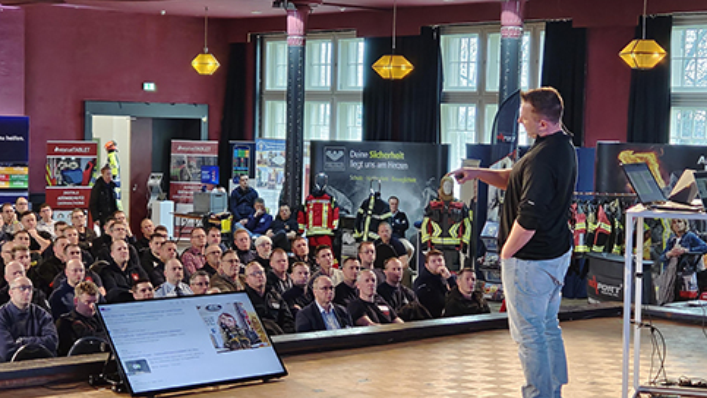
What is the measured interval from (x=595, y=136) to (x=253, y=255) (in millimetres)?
5594

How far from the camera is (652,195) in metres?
4.87

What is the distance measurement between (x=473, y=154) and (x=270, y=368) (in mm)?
7729

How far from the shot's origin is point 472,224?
13.3 meters

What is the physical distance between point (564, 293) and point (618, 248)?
2.94 ft

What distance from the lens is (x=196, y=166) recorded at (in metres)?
18.6

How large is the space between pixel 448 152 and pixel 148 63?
253 inches

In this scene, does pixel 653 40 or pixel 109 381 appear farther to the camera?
pixel 653 40

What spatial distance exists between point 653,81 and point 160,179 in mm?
8713

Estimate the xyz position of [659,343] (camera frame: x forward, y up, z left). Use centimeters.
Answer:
(684, -90, -190)

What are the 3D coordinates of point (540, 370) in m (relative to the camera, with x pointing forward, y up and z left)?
(4.50, -0.70, -0.77)

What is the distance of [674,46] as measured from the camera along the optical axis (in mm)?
13900

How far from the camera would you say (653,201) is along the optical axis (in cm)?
488

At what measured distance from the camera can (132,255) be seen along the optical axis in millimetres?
10207

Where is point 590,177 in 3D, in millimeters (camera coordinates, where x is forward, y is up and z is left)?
(12570, 241, -2701)

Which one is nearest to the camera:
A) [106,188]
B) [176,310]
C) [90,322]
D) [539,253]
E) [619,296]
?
[539,253]

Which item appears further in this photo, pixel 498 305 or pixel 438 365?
pixel 498 305

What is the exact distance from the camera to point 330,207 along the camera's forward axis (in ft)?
48.3

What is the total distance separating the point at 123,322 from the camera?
205 inches

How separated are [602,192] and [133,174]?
31.0 feet

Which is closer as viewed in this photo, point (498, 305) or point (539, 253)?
point (539, 253)

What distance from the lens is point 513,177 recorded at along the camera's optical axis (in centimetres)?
456

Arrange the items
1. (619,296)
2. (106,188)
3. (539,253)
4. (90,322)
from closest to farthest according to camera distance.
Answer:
(539,253) < (90,322) < (619,296) < (106,188)
